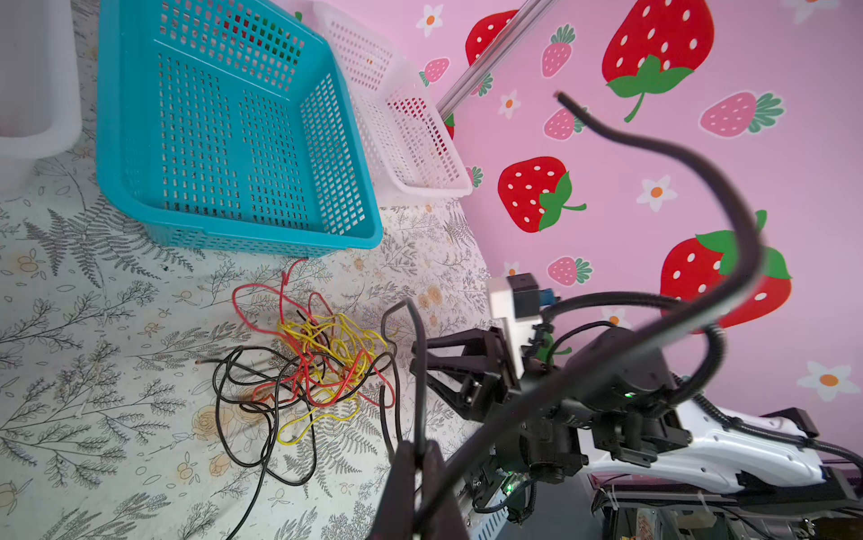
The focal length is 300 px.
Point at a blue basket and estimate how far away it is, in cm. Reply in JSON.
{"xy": [232, 160], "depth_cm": 40.6}
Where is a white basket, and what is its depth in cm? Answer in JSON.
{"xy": [418, 171], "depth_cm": 70.4}
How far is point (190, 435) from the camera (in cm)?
27.9
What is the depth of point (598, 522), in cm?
68.4
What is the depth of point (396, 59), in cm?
67.0
